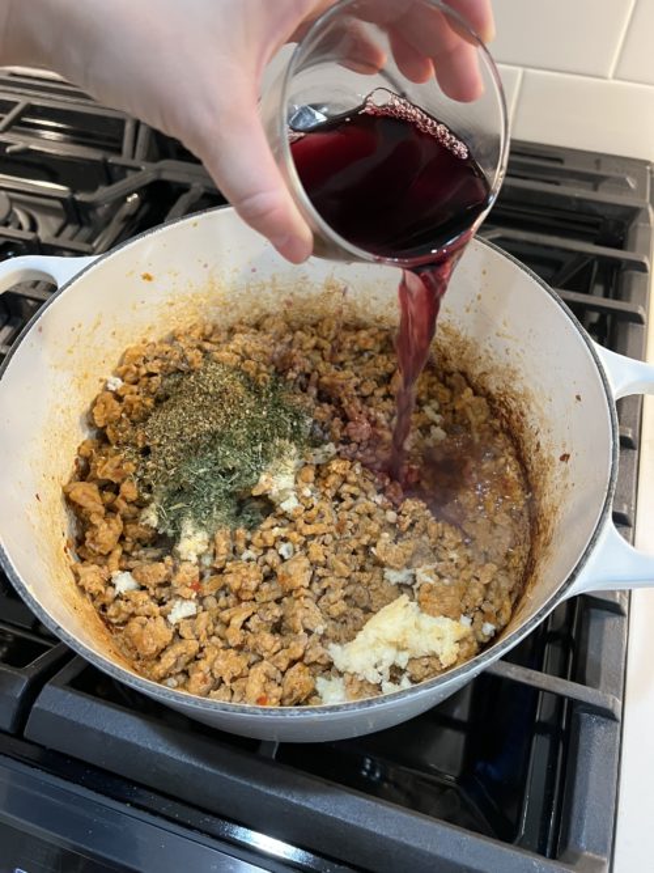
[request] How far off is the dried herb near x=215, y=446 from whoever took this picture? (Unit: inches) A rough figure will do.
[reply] About 20 inches.
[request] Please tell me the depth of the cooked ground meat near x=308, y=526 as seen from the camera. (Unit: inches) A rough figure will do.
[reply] About 19 inches.
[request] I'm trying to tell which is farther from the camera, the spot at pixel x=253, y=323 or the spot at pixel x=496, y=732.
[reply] The spot at pixel x=253, y=323.
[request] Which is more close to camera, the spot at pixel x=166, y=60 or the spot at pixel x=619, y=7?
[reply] The spot at pixel x=166, y=60.
